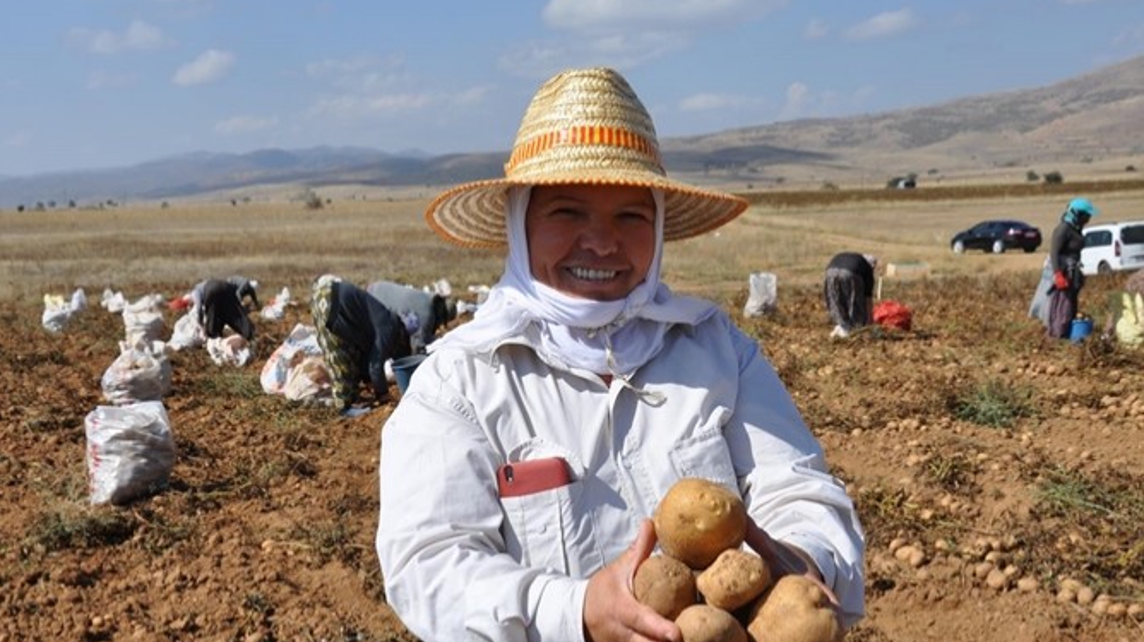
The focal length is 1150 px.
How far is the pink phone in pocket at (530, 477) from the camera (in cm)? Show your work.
Opposite edges: (496, 482), (572, 472)
True size ≈ 10.0 cm
Apparent size = sqrt((572 - 496)^2 + (482 - 472)^2) = 77 px
Depth = focal length * true size / apparent size = 1150 * 10.0 / 77 = 149.4 cm
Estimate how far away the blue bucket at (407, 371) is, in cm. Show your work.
Opposite edges: (424, 354), (400, 393)
True size ≈ 27.0 cm
Apparent size = sqrt((424 - 400)^2 + (393 - 354)^2) = 46 px
Depth = focal length * true size / apparent size = 1150 * 27.0 / 46 = 675.0 cm
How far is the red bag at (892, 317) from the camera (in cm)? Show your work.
Opposite edges: (872, 315), (912, 315)
True size ≈ 36.0 cm
Apparent size = 912 - 872 = 40 px
Depth = focal length * true size / apparent size = 1150 * 36.0 / 40 = 1035.0 cm
